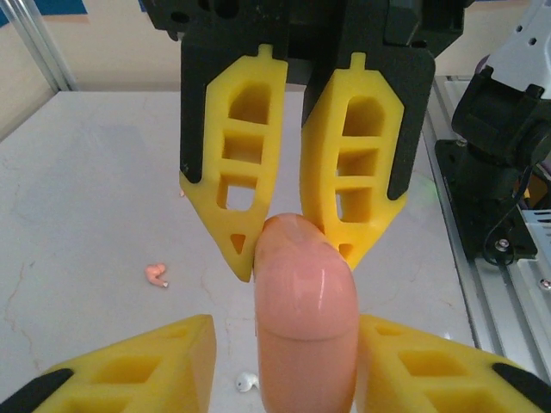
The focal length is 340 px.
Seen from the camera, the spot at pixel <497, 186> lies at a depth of 37.1 cm.
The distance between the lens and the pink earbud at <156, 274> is 36.6 cm.
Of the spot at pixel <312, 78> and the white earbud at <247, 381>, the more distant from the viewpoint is the white earbud at <247, 381>.
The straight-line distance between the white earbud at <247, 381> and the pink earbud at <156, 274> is 15.1 cm.
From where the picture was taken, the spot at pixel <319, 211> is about 9.4 cm away.
